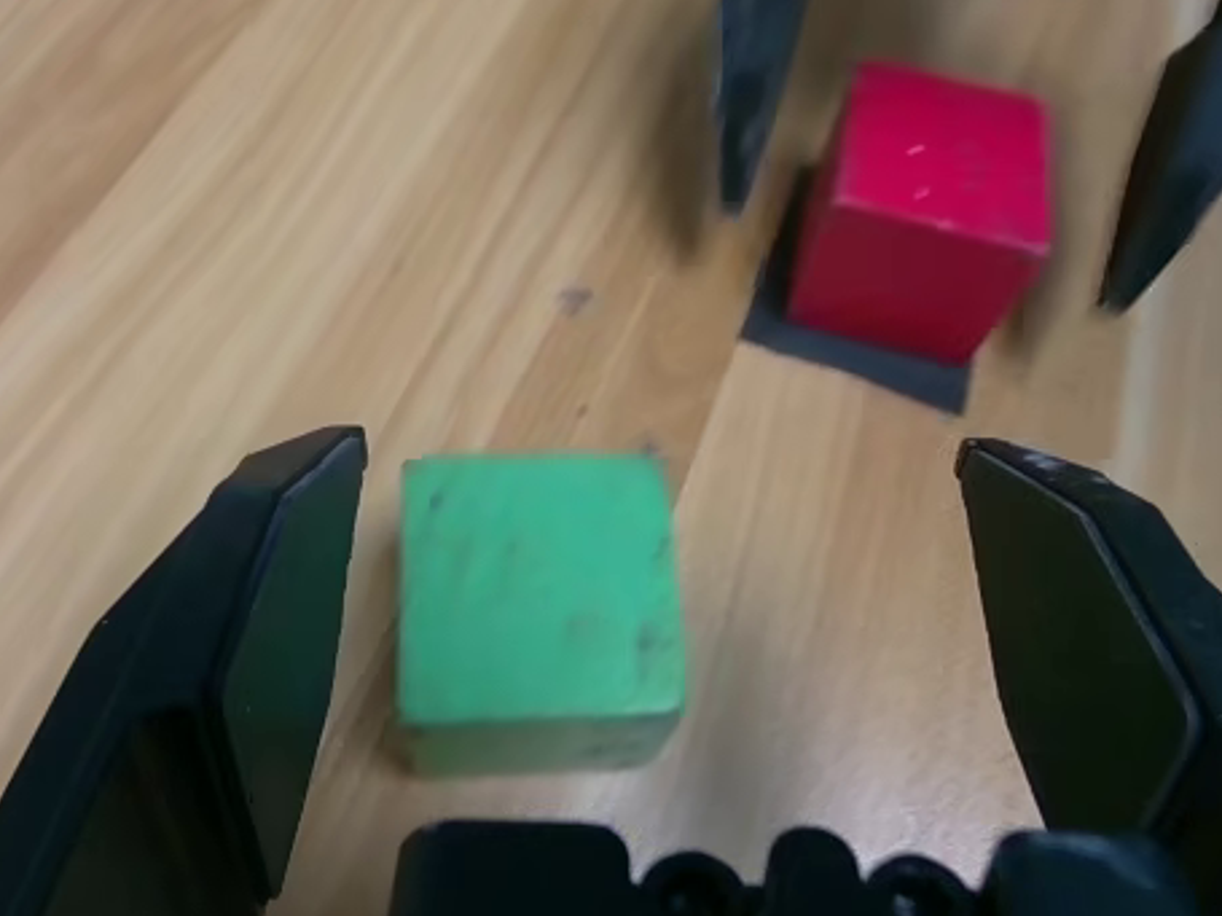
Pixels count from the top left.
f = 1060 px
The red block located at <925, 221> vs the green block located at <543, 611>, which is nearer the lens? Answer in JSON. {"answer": "green block"}
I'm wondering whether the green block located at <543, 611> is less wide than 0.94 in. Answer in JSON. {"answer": false}
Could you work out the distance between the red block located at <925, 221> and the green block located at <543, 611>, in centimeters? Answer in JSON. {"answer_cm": 9.9}
